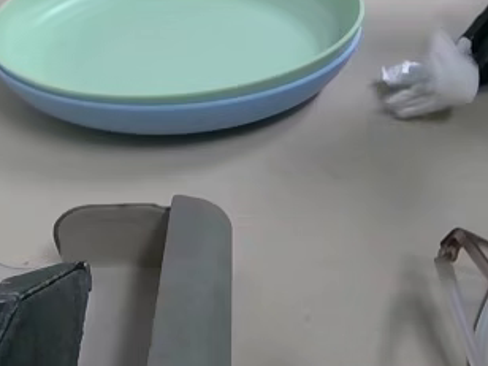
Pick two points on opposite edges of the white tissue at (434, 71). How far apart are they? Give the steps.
Actual size ≈ 4.7 cm
Edges: (380, 86), (473, 62)
Size in pixels = √((473 − 380)² + (86 − 62)²) = 96 px
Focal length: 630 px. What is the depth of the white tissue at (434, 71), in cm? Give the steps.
Depth = focal length × actual size ÷ size in pixels = 630 × 4.7 ÷ 96 = 30.8 cm
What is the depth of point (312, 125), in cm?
28.6
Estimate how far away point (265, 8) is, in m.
0.374
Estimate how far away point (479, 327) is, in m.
0.192
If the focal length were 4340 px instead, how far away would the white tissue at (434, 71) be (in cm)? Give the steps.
Depth = focal length × actual size ÷ size in pixels = 4340 × 4.7 ÷ 96 = 212.5 cm
